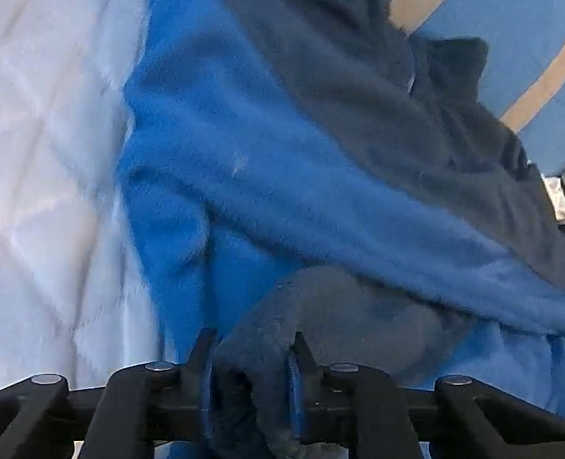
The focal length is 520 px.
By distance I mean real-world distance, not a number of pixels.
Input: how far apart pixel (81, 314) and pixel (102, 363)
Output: Roughly 18mm
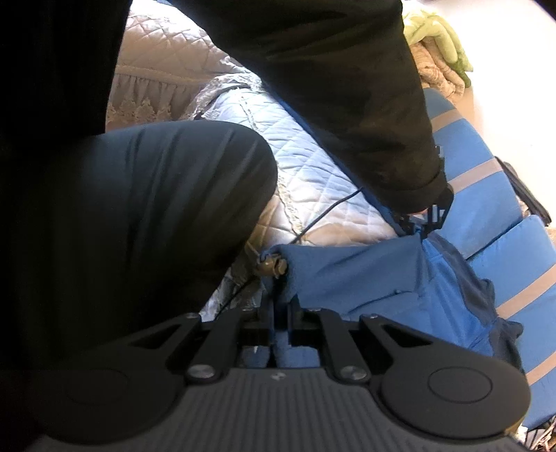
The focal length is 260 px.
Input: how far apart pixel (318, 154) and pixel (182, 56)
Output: Roughly 499mm
